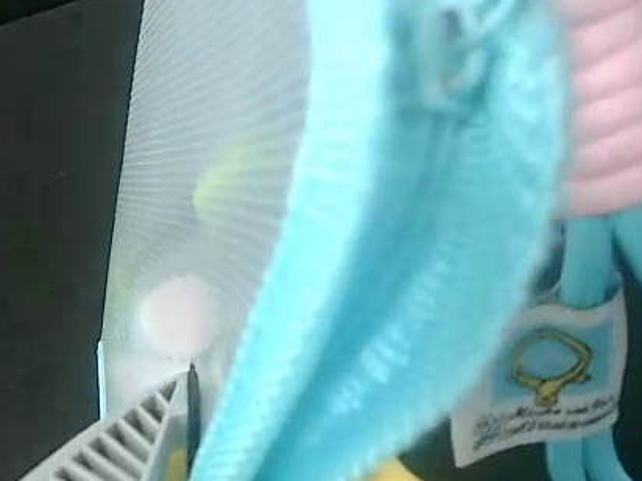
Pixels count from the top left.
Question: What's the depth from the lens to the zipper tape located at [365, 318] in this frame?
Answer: About 3.5 in.

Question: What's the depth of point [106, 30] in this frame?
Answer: About 16.7 in.

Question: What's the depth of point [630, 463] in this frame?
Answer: About 9.4 in.

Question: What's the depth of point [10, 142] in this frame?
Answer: About 14.6 in.

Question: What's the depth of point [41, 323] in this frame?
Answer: About 11.7 in.

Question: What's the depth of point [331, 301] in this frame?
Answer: About 3.3 in.

